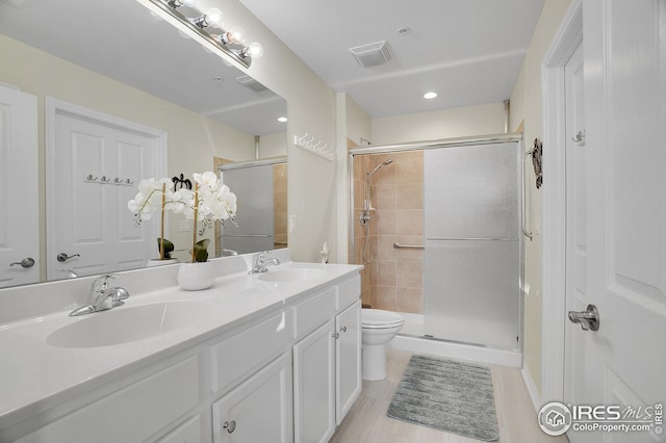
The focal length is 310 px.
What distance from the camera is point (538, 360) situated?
2.00 meters

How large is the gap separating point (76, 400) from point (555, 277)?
2.05 meters

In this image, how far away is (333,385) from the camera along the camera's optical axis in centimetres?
161

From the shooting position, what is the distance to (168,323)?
108 cm

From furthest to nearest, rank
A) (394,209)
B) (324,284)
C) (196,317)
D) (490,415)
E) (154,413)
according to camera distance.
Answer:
(394,209)
(490,415)
(324,284)
(196,317)
(154,413)

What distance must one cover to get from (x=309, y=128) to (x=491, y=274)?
197 centimetres

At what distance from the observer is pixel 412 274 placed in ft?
12.4

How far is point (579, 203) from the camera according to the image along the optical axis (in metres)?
1.53

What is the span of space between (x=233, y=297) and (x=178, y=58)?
116cm

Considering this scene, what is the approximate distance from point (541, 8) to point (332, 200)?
6.44 feet

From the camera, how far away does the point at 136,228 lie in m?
1.26

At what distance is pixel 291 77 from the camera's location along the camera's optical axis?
2316mm

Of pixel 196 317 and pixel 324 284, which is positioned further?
pixel 324 284

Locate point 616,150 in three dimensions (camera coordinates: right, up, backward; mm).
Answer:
(641, 161, -710)

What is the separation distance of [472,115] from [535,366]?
249cm

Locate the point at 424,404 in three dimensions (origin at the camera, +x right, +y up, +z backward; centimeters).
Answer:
(59, -117, -202)

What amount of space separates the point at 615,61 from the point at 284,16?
180 centimetres

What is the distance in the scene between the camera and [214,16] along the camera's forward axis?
1546mm

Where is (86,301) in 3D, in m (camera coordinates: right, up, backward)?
(-0.84, -0.27, -1.07)

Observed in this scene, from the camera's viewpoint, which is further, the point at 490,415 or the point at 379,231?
the point at 379,231

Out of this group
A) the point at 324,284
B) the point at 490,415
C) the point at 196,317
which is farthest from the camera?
the point at 490,415

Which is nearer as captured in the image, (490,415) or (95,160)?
(95,160)

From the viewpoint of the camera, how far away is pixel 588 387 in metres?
0.88
